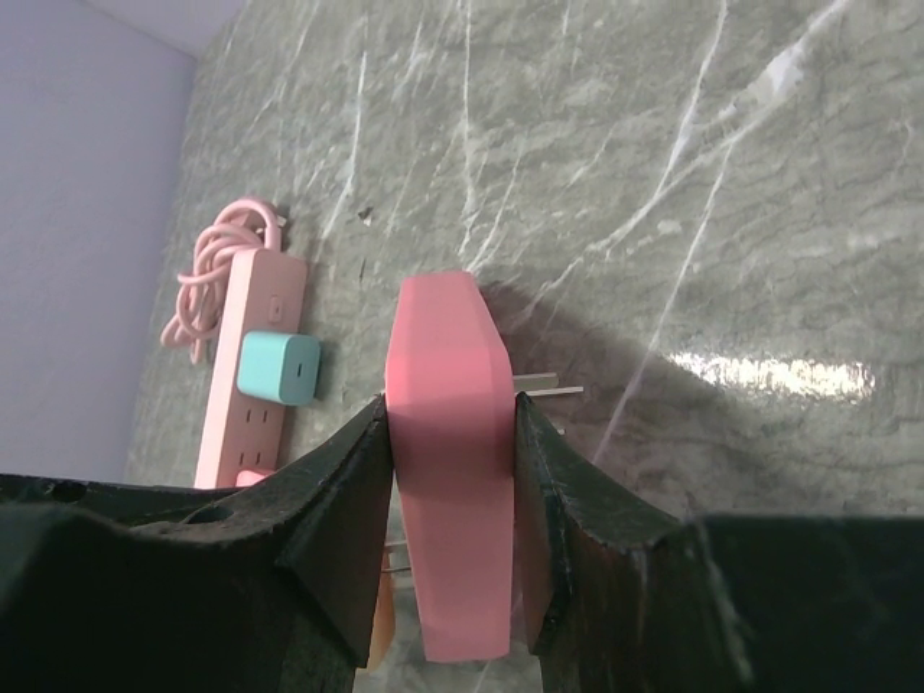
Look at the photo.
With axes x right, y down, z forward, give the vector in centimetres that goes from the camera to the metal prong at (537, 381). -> (2.6, 1.5, 22.4)
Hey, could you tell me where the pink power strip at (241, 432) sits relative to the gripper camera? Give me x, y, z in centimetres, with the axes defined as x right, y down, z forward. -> (-14.8, 5.7, 36.2)
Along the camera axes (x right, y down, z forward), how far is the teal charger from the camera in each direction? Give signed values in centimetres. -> (-11.5, 1.7, 33.5)
